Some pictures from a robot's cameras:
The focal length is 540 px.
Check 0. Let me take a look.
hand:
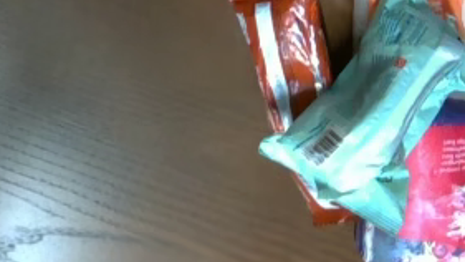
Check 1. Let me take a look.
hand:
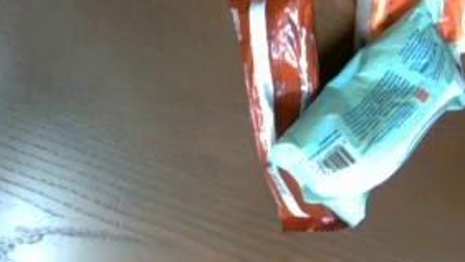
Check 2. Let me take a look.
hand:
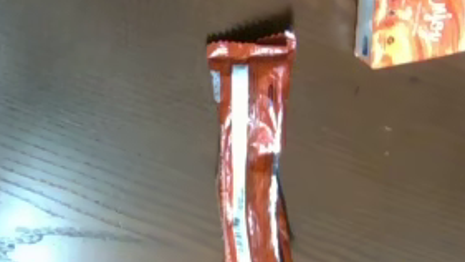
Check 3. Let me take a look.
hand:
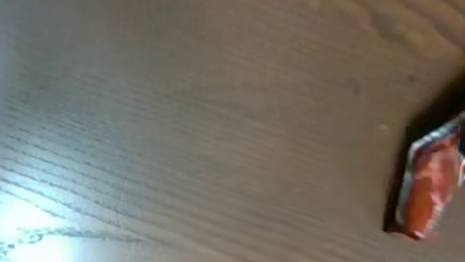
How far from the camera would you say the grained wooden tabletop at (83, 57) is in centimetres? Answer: The camera sees the grained wooden tabletop at (83, 57) at a depth of 30.6 cm.
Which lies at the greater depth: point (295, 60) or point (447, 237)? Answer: As for point (295, 60) and point (447, 237), the farther away is point (447, 237).
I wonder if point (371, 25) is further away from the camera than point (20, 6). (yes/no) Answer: Yes.
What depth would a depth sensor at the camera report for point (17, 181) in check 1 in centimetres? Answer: Measured from the camera, point (17, 181) in check 1 is 32.6 cm away.
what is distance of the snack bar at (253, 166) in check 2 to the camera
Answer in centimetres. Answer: From where the picture was taken, the snack bar at (253, 166) in check 2 is about 34.9 cm away.
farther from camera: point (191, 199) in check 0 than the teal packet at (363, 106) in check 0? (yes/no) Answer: Yes.
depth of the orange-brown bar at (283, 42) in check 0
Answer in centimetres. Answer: The depth of the orange-brown bar at (283, 42) in check 0 is 32.2 cm.
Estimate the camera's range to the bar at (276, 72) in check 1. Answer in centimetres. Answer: Along the camera's viewing axis, the bar at (276, 72) in check 1 is 32.7 cm out.
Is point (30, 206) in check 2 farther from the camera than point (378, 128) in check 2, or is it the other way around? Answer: Of point (30, 206) in check 2 and point (378, 128) in check 2, the camera is farther from point (378, 128) in check 2.
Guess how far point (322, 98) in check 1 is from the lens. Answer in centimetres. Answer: Point (322, 98) in check 1 has a depth from the camera of 32.5 cm.
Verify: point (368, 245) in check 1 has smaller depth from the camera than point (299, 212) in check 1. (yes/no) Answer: No.
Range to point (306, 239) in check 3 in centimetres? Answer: The camera sees point (306, 239) in check 3 at a depth of 40.5 cm.
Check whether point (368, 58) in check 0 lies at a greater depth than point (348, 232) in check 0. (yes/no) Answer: No.
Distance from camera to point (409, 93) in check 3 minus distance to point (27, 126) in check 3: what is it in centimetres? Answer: The camera's distance to point (409, 93) in check 3 is greater than its distance to point (27, 126) in check 3 by 7.0 cm.
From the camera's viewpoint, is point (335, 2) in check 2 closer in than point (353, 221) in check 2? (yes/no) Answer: Yes.
